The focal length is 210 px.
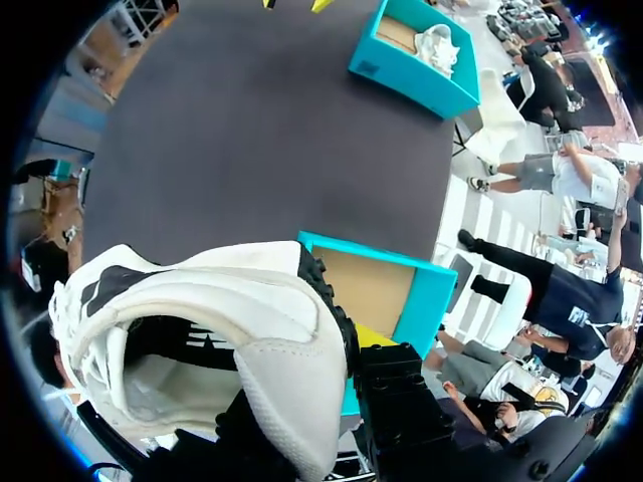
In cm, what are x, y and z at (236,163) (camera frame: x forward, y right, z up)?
(36.2, -19.7, 16.6)

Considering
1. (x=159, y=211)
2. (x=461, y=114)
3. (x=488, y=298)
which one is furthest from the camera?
(x=488, y=298)

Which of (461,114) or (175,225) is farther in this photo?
(461,114)

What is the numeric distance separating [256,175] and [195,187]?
133mm

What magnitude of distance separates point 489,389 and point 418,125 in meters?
1.222

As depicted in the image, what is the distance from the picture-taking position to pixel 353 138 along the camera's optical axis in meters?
0.412

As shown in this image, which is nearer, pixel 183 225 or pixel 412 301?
pixel 183 225

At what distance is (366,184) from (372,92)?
0.779 ft

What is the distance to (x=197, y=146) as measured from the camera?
330 millimetres

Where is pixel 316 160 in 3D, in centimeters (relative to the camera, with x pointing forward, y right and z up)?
(40.3, -3.9, 17.6)

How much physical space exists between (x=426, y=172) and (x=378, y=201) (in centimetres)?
16.0

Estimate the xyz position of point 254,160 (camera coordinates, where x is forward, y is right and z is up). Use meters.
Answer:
(0.371, -0.161, 0.171)

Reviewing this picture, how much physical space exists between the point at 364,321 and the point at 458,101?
0.592 metres

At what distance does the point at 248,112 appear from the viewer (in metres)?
0.347

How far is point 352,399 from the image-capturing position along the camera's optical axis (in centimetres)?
41.7

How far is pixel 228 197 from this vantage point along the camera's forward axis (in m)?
0.369

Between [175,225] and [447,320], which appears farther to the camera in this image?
[447,320]

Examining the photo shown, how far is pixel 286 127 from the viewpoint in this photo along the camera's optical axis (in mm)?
374

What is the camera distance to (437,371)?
3.507ft

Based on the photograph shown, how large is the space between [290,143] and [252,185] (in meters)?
0.114

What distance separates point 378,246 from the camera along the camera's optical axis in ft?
1.533

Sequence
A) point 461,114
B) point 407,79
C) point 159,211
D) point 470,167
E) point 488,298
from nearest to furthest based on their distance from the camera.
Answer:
1. point 159,211
2. point 407,79
3. point 461,114
4. point 470,167
5. point 488,298

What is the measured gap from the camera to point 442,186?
0.490 metres
